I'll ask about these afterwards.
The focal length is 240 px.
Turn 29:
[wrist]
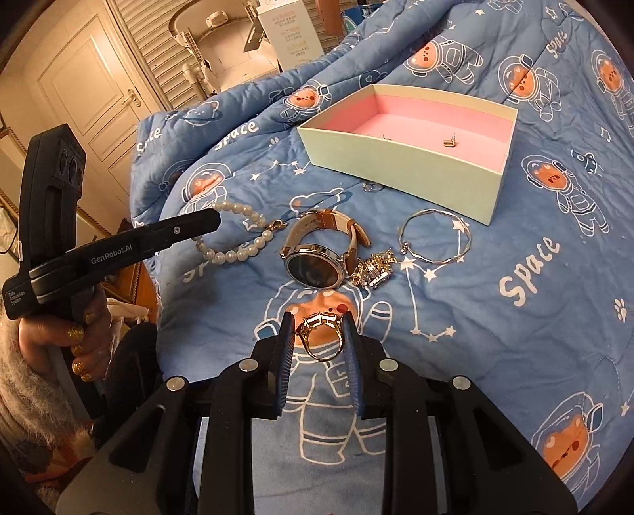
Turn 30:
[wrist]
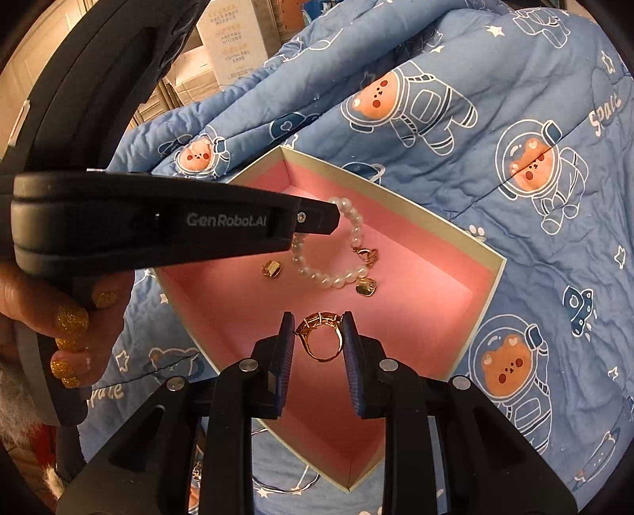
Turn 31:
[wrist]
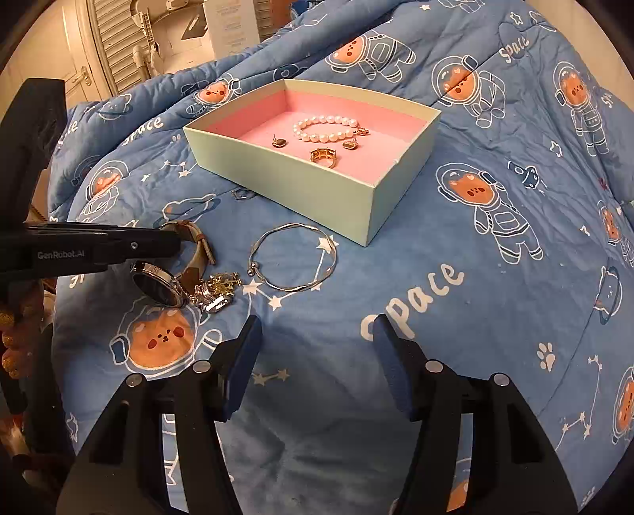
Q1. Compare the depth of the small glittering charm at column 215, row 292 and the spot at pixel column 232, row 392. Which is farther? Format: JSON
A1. {"result": "small glittering charm at column 215, row 292"}

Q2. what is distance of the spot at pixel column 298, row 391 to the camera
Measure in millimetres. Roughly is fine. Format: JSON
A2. {"result_mm": 105}

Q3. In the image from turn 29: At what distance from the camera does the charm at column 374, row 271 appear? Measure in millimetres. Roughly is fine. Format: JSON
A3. {"result_mm": 156}

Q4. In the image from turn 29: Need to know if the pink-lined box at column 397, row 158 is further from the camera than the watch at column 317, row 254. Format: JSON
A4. {"result": true}

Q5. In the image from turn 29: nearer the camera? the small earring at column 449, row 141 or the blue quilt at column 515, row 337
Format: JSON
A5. {"result": "blue quilt"}

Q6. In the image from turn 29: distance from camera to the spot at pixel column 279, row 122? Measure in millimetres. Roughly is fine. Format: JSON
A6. {"result_mm": 320}

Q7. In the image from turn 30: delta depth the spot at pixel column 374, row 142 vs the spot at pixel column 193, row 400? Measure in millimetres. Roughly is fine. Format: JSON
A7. {"result_mm": 131}

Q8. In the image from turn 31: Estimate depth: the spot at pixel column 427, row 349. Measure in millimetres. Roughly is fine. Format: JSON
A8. {"result_mm": 111}

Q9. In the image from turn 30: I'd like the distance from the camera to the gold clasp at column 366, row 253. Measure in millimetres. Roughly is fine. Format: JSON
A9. {"result_mm": 183}

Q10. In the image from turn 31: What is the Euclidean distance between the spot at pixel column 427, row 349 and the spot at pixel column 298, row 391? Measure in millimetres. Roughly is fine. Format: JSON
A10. {"result_mm": 69}

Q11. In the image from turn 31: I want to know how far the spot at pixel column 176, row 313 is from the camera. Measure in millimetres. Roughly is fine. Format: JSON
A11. {"result_mm": 130}

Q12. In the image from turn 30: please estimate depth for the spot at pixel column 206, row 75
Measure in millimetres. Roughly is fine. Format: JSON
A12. {"result_mm": 744}

